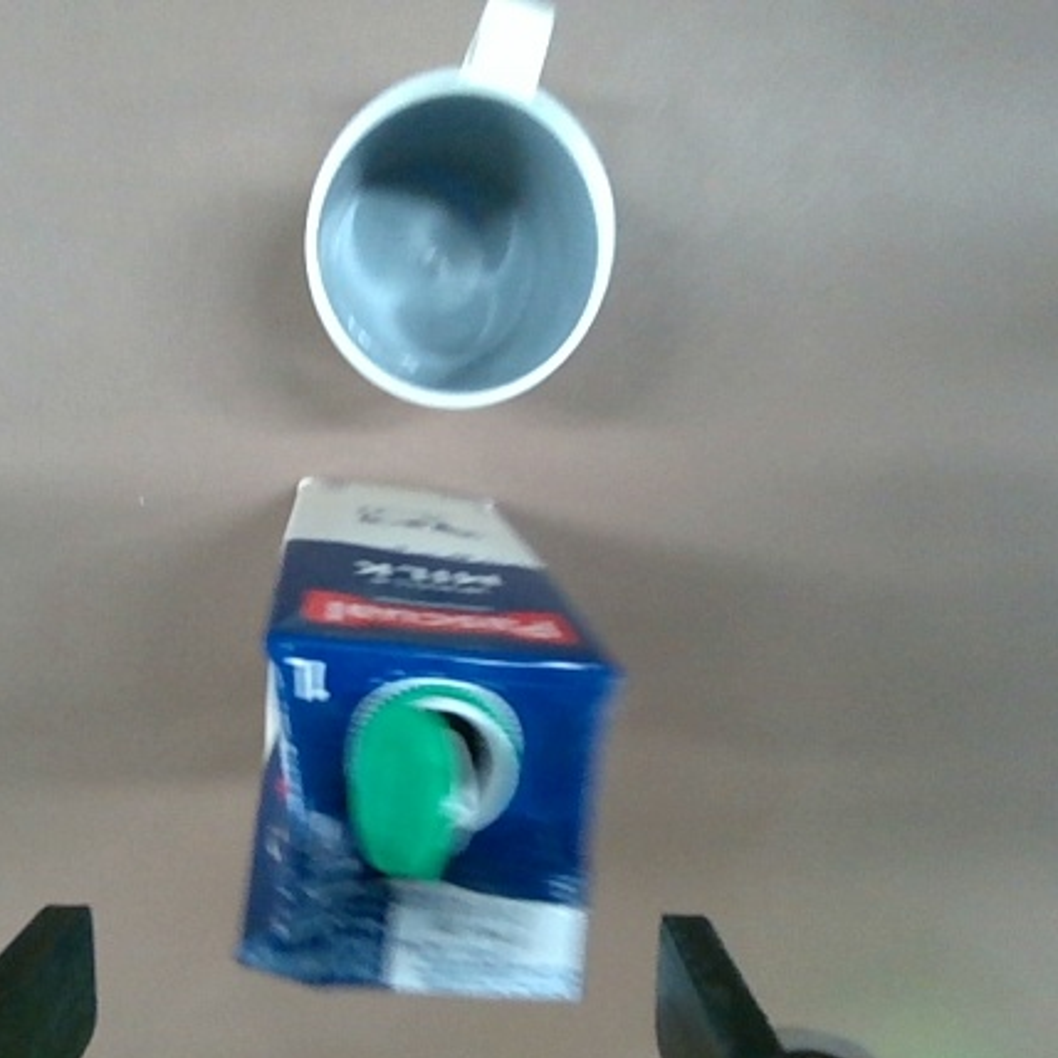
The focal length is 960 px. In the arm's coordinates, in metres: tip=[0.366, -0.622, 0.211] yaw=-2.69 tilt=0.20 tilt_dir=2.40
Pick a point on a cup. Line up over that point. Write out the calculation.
Cup: at (461, 233)
Where the gripper would land: (375, 887)
Offset right in the image ≈ 0.038 m
Offset up in the image ≈ 0.138 m
Image right, in the arm's axes = (cos(yaw), sin(yaw)) = (cos(-2.69), sin(-2.69)) = (-0.900, -0.436)
Image up, in the arm's axes = (-sin(yaw), cos(yaw)) = (0.436, -0.900)
Move = offset right * image right + offset up * image up = 0.038 * (-0.900, -0.436) + 0.138 * (0.436, -0.900) = (0.026, -0.141) m
Goal = tip + move = (0.366, -0.622) + (0.026, -0.141) = (0.392, -0.763) m
Distance to move = sqrt(0.026^2 + (-0.141)^2) = 0.143 m
Lined up before the move (within 0.02 m)? 0.143 >= 0.02, so no
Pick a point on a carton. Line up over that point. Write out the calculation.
Carton: at (438, 703)
Where the gripper would land: (375, 887)
Offset right in the image ≈ 0.013 m
Offset up in the image ≈ 0.039 m
Image right, in the arm's axes = (cos(yaw), sin(yaw)) = (cos(-2.69), sin(-2.69)) = (-0.900, -0.436)
Image up, in the arm's axes = (-sin(yaw), cos(yaw)) = (0.436, -0.900)
Move = offset right * image right + offset up * image up = 0.013 * (-0.900, -0.436) + 0.039 * (0.436, -0.900) = (0.005, -0.041) m
Goal = tip + move = (0.366, -0.622) + (0.005, -0.041) = (0.371, -0.663) m
Distance to move = sqrt(0.005^2 + (-0.041)^2) = 0.041 m
Lined up before the move (within 0.02 m)? 0.041 >= 0.02, so no
